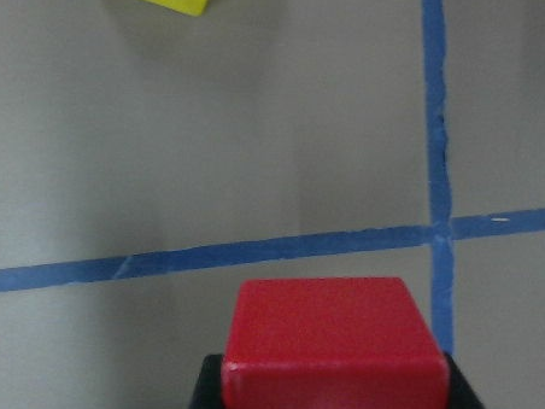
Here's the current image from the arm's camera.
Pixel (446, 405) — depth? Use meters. It's roughly 0.131 meters from the lens.
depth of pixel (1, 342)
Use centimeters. The camera is 24.7 centimeters from pixel (1, 342).
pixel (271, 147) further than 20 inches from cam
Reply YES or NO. NO
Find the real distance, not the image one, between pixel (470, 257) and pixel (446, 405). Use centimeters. It's about 12.7 centimeters.
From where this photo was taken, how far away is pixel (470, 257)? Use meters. Roughly 0.247 meters from the viewpoint.
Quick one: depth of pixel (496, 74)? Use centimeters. The depth is 23.5 centimeters.
